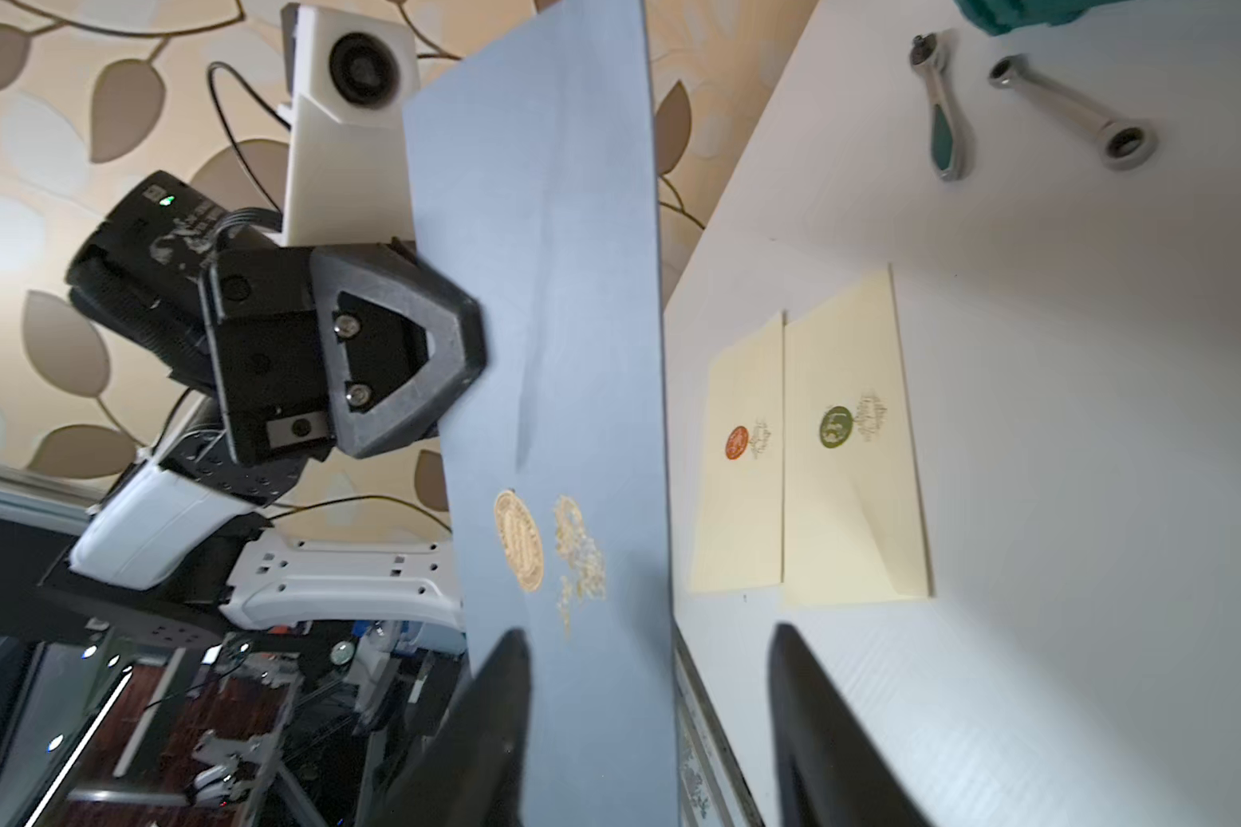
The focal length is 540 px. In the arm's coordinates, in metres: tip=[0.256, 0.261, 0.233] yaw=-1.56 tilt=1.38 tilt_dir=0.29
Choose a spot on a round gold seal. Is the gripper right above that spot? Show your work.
Round gold seal: at (512, 516)
Where the gripper would land: (1182, 790)
Gap right in the picture ≈ -0.054 m
Gap up in the picture ≈ 0.049 m
Picture right, in the arm's axes = (cos(yaw), sin(yaw)) = (cos(-1.56), sin(-1.56)) = (0.011, -1.000)
Picture up, in the arm's axes = (-sin(yaw), cos(yaw)) = (1.000, 0.011)
Move = gap right × picture right + gap up × picture up = -0.054 × (0.011, -1.000) + 0.049 × (1.000, 0.011) = (0.048, 0.055) m
Target = tip + move = (0.256, 0.261) + (0.048, 0.055) = (0.304, 0.316) m
Distance to move = √(0.048² + 0.055²) = 0.073 m
Lined up (within 0.02 m)? 0.073 ≥ 0.02, so no
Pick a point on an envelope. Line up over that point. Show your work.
Envelope: at (852, 542)
Where the gripper would land: (1182, 790)
Gap right in the picture ≈ -0.103 m
Gap up in the picture ≈ 0.127 m
Picture right, in the arm's axes = (cos(yaw), sin(yaw)) = (cos(-1.56), sin(-1.56)) = (0.011, -1.000)
Picture up, in the arm's axes = (-sin(yaw), cos(yaw)) = (1.000, 0.011)
Move = gap right × picture right + gap up × picture up = -0.103 × (0.011, -1.000) + 0.127 × (1.000, 0.011) = (0.126, 0.104) m
Target = tip + move = (0.256, 0.261) + (0.126, 0.104) = (0.382, 0.365) m
Distance to move = √(0.126² + 0.104²) = 0.163 m
Lined up already (within 0.02 m)? 0.163 ≥ 0.02, so no
